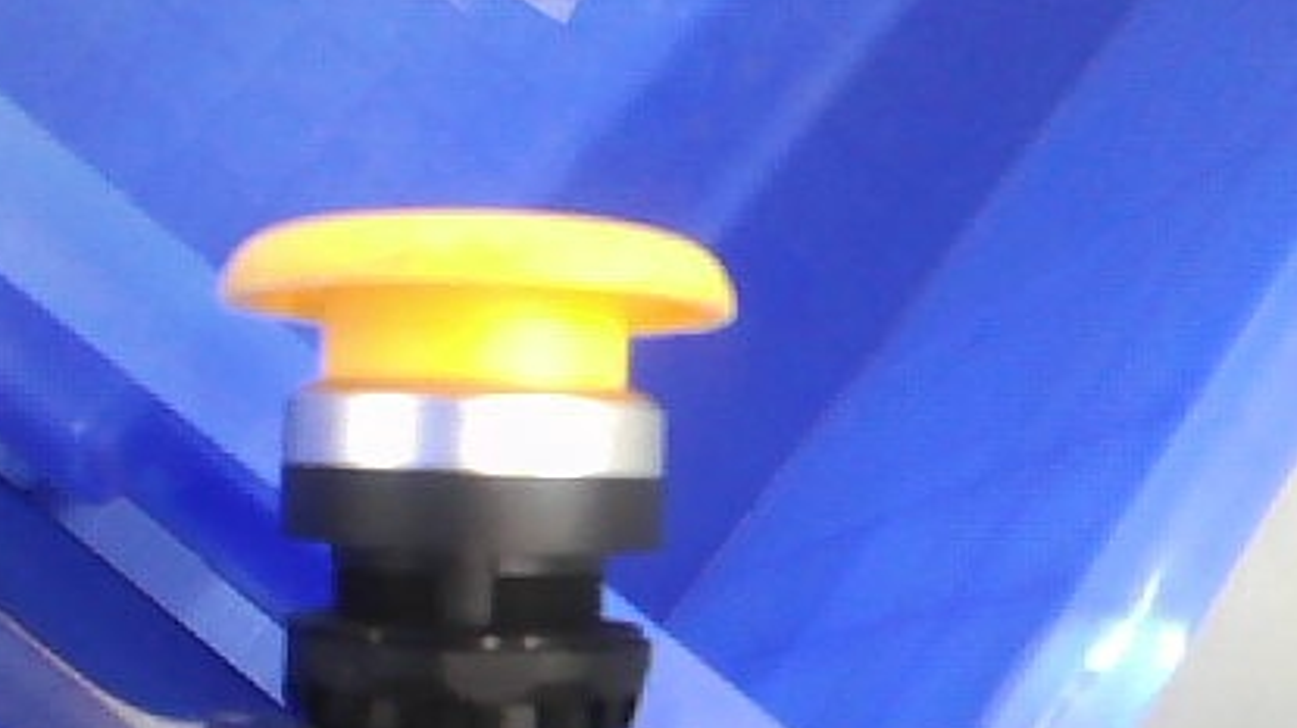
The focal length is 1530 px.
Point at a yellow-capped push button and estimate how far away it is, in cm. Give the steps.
Pixel: (432, 298)
Edge pixels: (229, 301), (732, 301)
Size in the image = 732 - 229 = 503 px
True size: about 3.8 cm
Distance from the camera = focal length * true size / size in the image = 1530 * 3.8 / 503 = 11.6 cm
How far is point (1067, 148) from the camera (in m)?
0.354
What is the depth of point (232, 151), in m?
0.340
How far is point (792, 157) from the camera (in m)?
0.378
